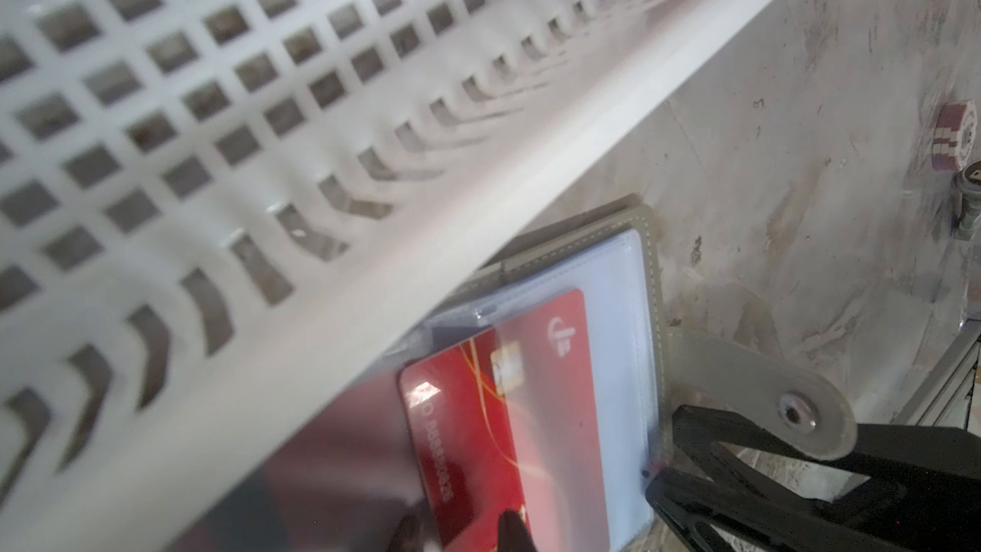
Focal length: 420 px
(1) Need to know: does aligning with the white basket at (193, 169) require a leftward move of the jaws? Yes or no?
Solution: Yes
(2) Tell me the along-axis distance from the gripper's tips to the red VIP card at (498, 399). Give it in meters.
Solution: 0.025 m or so.
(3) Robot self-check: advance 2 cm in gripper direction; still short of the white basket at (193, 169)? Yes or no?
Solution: No
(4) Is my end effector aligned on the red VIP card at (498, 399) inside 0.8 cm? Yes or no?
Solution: No
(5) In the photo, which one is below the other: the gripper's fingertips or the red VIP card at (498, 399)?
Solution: In the photo, the gripper's fingertips are below the red VIP card at (498, 399).
